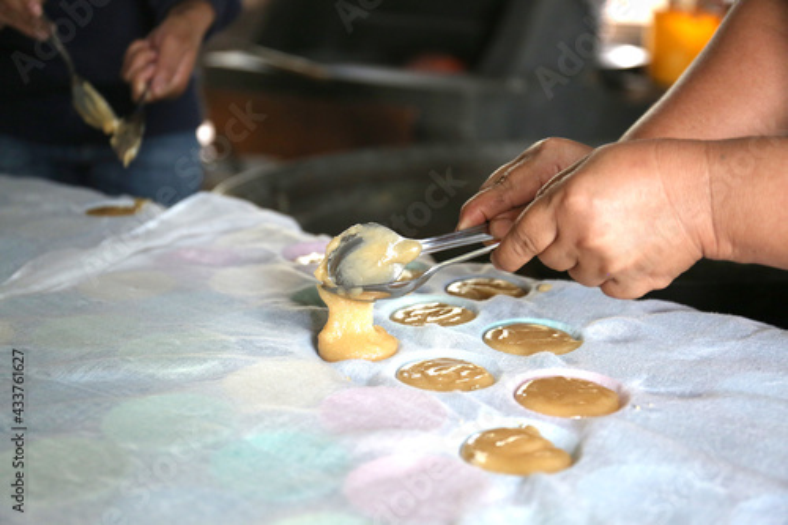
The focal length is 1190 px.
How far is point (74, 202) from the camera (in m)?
1.301
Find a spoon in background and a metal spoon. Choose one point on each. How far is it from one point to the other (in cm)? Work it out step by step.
Spoon in background: pixel (84, 92), depth: about 130.8 cm
Metal spoon: pixel (404, 284), depth: about 95.4 cm
Difference across the image: about 40.3 cm
Depth difference = 130.8 - 95.4 = 35.4 cm
Distance = sqrt(difference across the image^2 + depth difference^2) = sqrt(40.3^2 + 35.4^2) = 53.6 cm
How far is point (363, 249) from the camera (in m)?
0.962
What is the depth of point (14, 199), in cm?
129.2
